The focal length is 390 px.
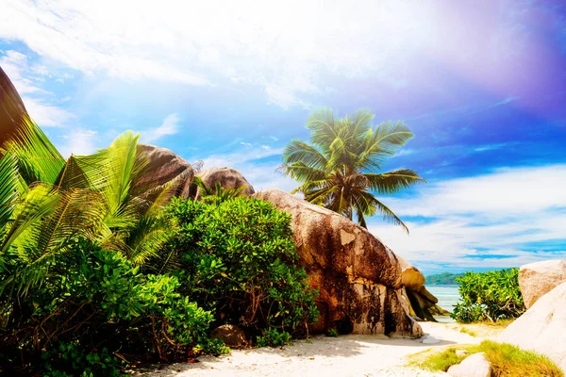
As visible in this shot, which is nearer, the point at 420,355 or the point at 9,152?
the point at 9,152

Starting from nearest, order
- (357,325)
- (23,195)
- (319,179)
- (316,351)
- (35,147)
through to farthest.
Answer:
1. (23,195)
2. (35,147)
3. (316,351)
4. (357,325)
5. (319,179)

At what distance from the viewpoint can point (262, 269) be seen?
8883 millimetres

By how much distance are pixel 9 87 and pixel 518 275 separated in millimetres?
16222

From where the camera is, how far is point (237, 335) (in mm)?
8508

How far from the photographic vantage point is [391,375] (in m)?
6.12

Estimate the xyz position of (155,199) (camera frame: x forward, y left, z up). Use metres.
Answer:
(10.69, 3.50, -0.30)

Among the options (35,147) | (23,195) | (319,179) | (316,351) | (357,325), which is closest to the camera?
(23,195)

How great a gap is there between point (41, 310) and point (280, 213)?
17.6 ft

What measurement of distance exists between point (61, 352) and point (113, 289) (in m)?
1.29

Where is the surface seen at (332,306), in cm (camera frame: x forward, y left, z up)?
(1058, -134, -321)

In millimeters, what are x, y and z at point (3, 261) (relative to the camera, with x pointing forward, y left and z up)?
(4668, 3345, -874)

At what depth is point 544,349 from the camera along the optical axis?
19.2 ft

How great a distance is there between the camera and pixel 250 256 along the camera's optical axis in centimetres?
859

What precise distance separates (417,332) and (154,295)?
26.0ft

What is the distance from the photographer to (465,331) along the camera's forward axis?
12664mm

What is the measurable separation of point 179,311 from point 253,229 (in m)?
2.87

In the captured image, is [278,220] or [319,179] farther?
[319,179]

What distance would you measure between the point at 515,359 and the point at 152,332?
18.8ft

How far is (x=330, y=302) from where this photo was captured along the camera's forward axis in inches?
417

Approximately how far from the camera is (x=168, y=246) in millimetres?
9117

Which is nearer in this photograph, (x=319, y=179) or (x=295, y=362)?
(x=295, y=362)

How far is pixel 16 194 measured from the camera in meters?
5.15
